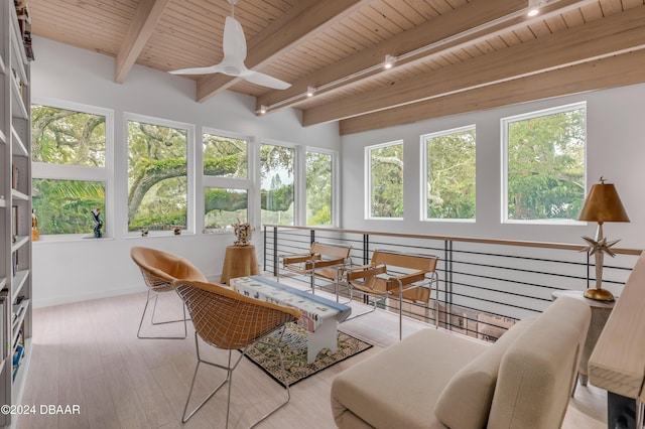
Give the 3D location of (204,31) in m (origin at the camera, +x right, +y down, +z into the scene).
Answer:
(-1.26, -1.95, 3.37)

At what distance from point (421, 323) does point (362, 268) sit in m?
0.81

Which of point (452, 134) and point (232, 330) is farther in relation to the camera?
point (452, 134)

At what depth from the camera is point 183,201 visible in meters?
4.74

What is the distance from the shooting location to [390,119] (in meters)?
5.70

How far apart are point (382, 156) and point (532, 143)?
8.10 ft

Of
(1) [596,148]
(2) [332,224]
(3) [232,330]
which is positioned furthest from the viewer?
(2) [332,224]

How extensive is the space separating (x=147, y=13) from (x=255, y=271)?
3142mm

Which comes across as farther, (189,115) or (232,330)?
(189,115)

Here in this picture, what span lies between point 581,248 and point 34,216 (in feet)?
17.0

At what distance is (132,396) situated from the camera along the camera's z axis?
76.1 inches

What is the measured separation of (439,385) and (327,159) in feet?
18.5

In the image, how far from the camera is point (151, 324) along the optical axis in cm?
304

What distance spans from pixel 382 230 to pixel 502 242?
337 centimetres

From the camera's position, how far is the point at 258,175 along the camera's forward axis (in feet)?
17.7

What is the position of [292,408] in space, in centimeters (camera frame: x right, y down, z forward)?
(-17, 113, 184)

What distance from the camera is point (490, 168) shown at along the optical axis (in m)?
4.58

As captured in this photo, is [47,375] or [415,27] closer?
[47,375]

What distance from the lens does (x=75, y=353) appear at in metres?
2.46

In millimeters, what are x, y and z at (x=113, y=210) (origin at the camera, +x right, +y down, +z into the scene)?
(-2656, -45, 4020)

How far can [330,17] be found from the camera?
2553mm

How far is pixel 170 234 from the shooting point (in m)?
4.57

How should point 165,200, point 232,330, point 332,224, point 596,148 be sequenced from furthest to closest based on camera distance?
1. point 332,224
2. point 165,200
3. point 596,148
4. point 232,330
